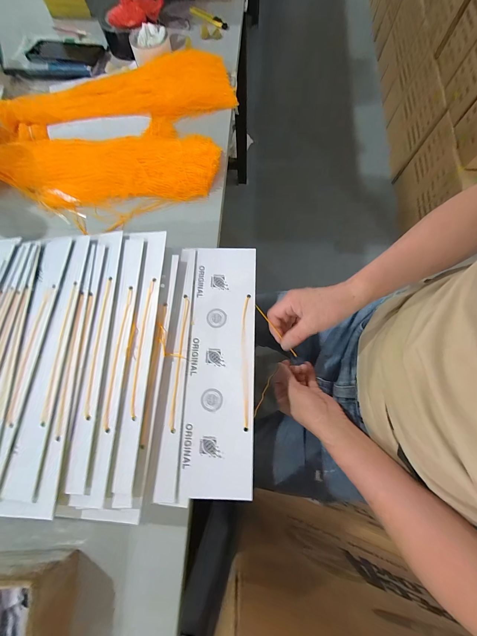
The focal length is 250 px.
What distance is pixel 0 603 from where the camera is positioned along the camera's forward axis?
284 millimetres

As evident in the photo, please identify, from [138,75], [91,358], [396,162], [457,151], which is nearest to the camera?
[91,358]

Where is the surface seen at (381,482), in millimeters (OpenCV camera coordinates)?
(172, 198, 302)

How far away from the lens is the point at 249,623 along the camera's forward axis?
0.889ft

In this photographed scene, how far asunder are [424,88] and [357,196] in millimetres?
467

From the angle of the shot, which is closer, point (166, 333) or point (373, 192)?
point (166, 333)

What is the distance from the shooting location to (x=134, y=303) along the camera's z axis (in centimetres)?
34.0

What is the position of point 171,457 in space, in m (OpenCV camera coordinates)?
(-0.081, 0.168, 0.304)

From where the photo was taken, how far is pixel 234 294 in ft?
1.204

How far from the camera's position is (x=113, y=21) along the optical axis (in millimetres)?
538

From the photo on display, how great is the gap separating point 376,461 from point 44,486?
385 millimetres

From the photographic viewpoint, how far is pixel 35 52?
567 mm

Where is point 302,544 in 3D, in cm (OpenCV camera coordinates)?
(12.5, 43.7, 48.6)

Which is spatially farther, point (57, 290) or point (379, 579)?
point (379, 579)

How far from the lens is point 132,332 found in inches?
12.96

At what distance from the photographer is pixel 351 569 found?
46.0cm

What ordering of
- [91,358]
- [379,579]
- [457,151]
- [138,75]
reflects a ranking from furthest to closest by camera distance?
[457,151], [138,75], [379,579], [91,358]

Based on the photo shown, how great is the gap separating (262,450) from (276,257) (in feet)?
3.419

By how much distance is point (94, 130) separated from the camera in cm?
50.7

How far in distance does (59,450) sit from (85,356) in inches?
4.18

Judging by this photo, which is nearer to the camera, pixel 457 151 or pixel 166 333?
pixel 166 333

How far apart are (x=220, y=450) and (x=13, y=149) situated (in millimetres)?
654

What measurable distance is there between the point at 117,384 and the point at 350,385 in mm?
353
